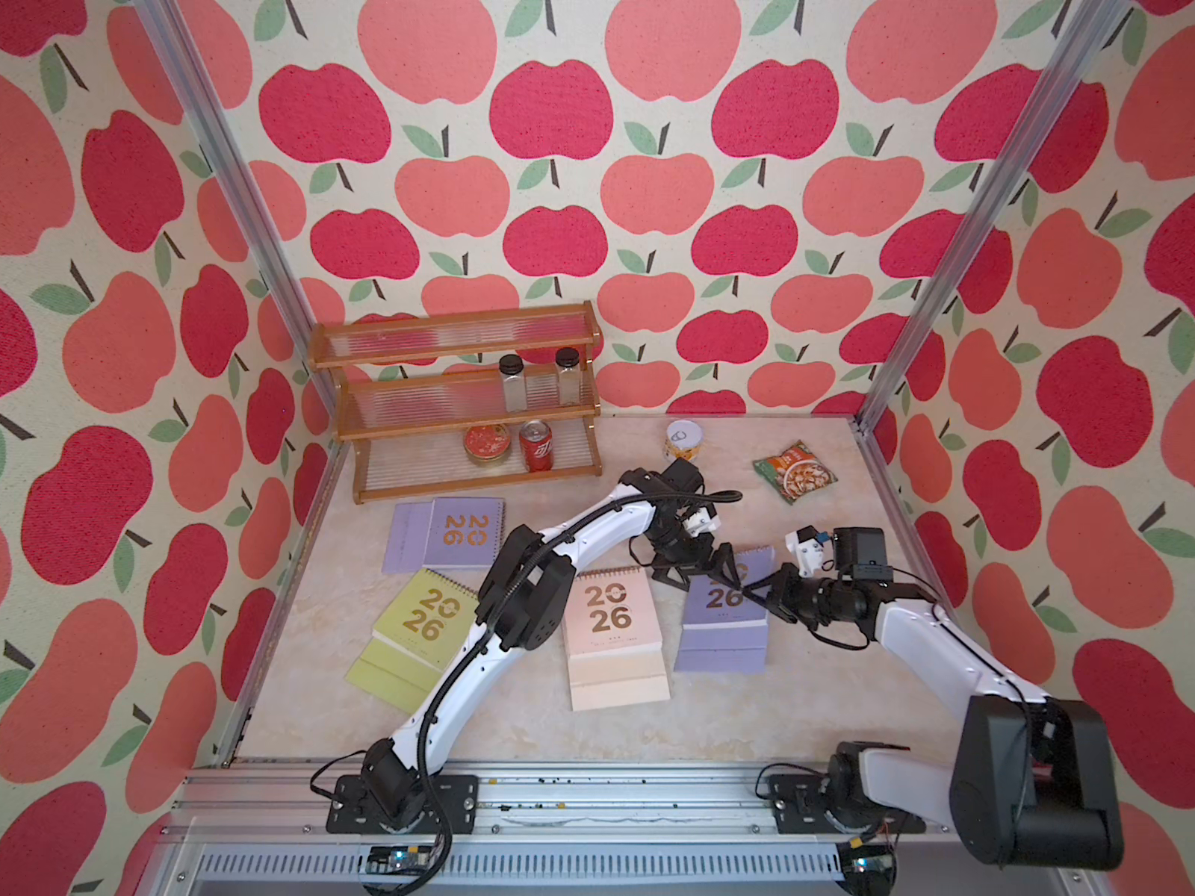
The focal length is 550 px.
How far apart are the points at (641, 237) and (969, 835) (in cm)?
89.5
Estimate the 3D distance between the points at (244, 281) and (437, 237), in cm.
32.6
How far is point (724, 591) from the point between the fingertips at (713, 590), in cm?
2.8
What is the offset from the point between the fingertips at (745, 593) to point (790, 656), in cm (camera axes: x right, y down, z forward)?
7.9, 10.7, 1.5
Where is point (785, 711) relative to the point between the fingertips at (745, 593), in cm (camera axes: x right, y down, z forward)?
5.0, 17.3, -3.8
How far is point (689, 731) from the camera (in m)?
0.82
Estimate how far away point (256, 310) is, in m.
0.94
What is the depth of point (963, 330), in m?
0.96
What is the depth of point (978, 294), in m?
0.93
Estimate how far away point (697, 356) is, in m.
1.16
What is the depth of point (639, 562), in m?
0.84
